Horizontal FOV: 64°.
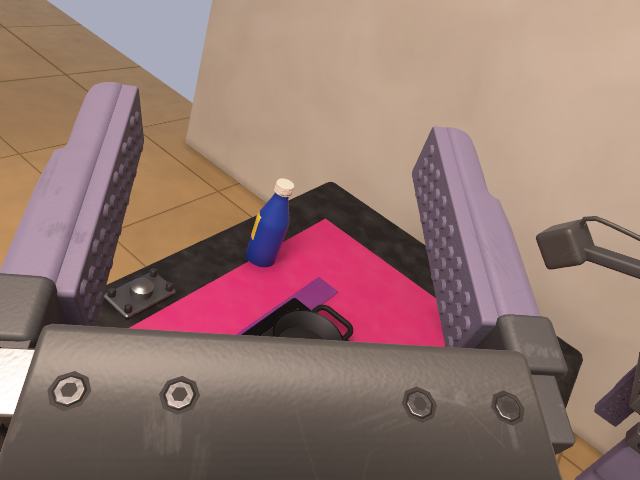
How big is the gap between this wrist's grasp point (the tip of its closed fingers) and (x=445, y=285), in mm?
53

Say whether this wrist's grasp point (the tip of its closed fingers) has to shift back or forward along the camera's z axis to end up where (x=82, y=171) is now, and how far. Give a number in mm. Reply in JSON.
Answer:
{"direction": "back", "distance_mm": 32}

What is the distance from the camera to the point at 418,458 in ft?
0.214

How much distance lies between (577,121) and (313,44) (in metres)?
1.031

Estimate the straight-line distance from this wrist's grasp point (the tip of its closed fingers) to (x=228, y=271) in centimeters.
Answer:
83.6

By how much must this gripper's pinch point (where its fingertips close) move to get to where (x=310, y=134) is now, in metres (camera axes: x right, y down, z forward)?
(-0.033, -0.429, 2.096)

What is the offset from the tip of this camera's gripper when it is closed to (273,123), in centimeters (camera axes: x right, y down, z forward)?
(-20.1, -49.8, 219.2)

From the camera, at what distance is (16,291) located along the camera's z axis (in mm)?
77

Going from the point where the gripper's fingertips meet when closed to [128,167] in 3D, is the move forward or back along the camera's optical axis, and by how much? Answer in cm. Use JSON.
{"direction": "back", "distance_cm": 1.9}

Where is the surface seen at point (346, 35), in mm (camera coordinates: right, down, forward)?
(101, -781, 1968)

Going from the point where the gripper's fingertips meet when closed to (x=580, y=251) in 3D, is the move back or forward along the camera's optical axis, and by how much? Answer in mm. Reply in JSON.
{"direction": "forward", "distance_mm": 178}

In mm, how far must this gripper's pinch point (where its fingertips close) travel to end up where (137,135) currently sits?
35

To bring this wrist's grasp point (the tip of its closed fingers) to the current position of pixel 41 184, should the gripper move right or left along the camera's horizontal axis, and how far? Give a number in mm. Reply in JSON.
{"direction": "left", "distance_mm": 42}

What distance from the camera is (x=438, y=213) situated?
11.7 centimetres

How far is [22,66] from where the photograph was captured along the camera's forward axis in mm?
2761

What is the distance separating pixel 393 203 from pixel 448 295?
2.023 m

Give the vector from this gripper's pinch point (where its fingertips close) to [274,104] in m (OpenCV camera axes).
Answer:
(-0.193, -0.572, 2.152)

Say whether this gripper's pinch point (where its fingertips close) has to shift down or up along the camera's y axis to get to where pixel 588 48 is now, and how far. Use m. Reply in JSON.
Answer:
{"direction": "up", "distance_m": 0.544}

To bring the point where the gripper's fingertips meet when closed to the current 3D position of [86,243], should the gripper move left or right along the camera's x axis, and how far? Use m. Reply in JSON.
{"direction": "left", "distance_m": 0.032}

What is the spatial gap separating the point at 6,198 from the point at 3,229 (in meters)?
0.184
